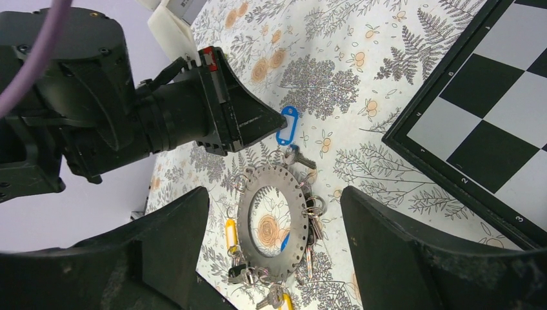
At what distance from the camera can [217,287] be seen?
410mm

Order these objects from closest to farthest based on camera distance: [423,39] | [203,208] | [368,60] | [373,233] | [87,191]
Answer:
[373,233] < [203,208] < [423,39] < [368,60] < [87,191]

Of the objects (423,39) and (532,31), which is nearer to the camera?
(532,31)

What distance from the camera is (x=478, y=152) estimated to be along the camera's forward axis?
7.18 inches

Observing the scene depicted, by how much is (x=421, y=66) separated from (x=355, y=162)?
10.3cm

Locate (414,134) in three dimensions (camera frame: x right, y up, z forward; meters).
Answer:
(0.108, 0.018, 0.216)

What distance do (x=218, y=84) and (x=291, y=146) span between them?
0.132 metres

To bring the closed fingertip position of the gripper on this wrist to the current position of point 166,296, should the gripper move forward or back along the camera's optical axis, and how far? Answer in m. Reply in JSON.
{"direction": "back", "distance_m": 0.055}

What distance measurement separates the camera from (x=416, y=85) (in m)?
0.243

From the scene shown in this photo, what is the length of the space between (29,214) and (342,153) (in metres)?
0.735

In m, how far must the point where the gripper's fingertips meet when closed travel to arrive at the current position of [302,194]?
0.156

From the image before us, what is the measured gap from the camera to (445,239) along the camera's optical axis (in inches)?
3.05

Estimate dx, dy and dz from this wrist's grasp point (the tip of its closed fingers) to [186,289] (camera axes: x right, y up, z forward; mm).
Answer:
(-36, -36, -35)

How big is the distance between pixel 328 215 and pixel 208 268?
246 mm

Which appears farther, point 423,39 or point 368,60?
point 368,60

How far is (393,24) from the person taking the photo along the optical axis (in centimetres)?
27.0

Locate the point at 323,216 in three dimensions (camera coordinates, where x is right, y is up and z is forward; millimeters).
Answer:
(49, -61, 292)

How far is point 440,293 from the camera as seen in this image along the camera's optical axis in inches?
2.38

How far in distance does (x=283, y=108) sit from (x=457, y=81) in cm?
20.9

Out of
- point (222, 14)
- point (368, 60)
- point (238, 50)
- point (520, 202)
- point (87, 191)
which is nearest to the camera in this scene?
point (520, 202)

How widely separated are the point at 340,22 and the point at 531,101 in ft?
0.700

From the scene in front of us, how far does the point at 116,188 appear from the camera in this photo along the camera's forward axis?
74.8 cm

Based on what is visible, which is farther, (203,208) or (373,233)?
(203,208)

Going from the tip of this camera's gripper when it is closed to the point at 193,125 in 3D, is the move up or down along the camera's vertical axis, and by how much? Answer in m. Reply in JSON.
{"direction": "up", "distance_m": 0.048}

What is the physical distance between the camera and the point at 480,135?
183 mm

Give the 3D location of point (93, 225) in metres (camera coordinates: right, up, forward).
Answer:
(-0.480, -0.175, 0.724)

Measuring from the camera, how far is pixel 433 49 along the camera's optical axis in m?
0.237
